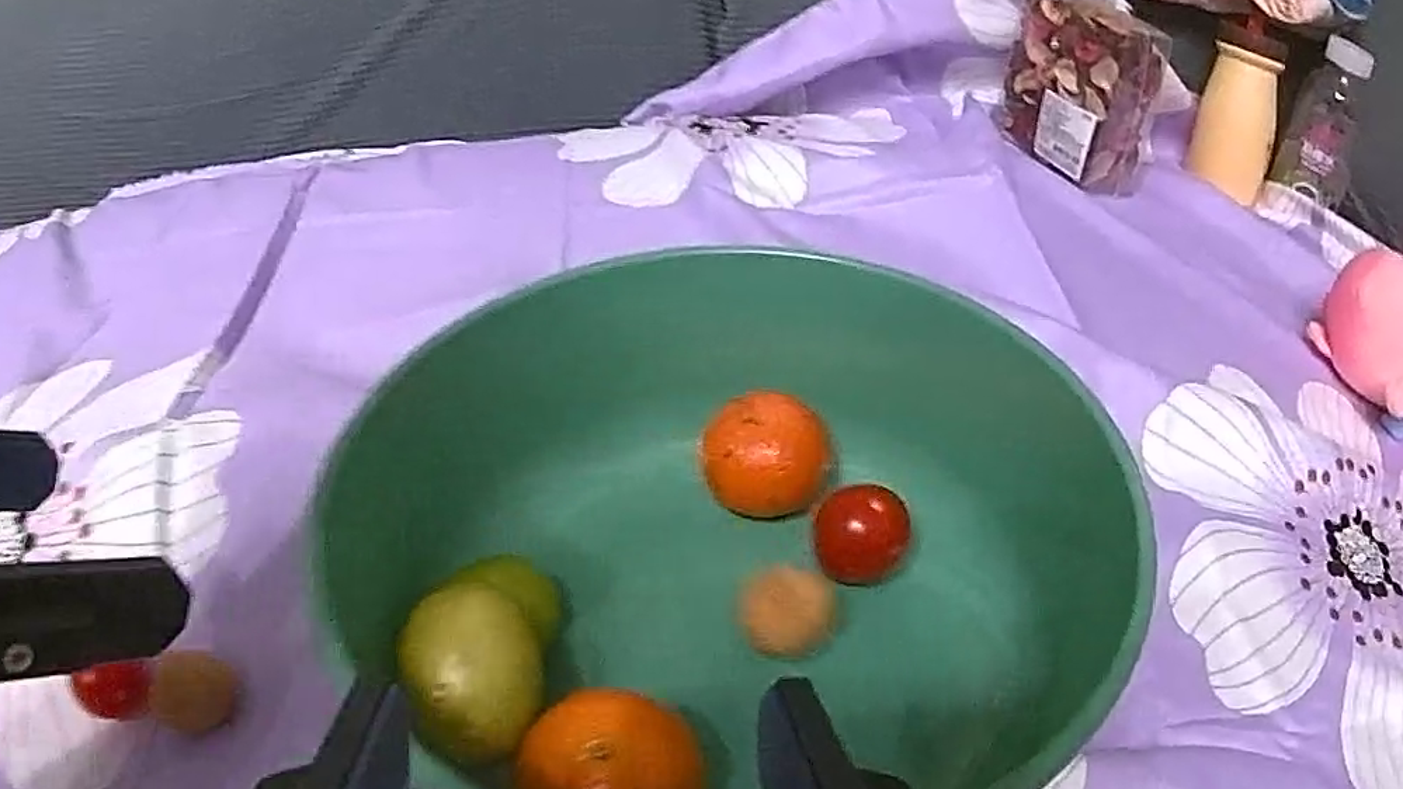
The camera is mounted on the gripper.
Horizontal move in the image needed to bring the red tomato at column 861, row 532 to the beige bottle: right.
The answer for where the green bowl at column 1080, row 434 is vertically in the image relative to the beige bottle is down.
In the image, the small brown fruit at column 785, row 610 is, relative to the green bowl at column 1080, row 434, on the left.
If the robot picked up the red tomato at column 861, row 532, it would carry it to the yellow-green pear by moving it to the left in the frame.
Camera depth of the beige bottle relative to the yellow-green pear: farther.
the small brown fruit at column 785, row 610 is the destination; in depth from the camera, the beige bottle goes closer
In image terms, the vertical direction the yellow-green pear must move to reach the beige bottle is up.
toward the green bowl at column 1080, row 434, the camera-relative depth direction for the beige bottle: closer
